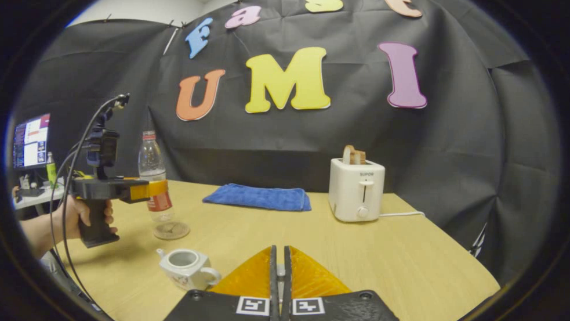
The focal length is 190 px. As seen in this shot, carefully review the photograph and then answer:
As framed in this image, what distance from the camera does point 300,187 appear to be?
0.724m

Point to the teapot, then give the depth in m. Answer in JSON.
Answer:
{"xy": [187, 267], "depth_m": 0.167}

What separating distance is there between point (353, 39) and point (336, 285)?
81.7 centimetres

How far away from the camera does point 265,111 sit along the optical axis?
73.1cm

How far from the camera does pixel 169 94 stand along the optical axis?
34.31 inches

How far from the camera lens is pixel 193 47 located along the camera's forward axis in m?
0.858

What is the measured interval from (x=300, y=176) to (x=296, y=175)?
17 mm

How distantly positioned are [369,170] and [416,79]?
437 millimetres

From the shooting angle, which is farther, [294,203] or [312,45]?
[312,45]

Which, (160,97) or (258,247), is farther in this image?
(160,97)

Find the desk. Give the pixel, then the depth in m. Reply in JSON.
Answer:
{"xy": [403, 267], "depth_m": 0.218}

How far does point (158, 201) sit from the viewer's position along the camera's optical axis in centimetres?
30.7

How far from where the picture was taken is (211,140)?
0.800 metres

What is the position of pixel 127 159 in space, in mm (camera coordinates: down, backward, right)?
(-19, -786, -918)

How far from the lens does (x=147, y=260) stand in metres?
0.222

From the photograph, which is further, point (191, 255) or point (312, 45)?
point (312, 45)

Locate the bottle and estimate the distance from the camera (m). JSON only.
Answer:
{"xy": [152, 159], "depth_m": 0.301}

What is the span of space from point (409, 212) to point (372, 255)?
26.7cm

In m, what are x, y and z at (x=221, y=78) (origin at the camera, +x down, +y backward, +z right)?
(-0.465, -0.791, -0.310)

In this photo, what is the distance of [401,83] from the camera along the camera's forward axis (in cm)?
49.0
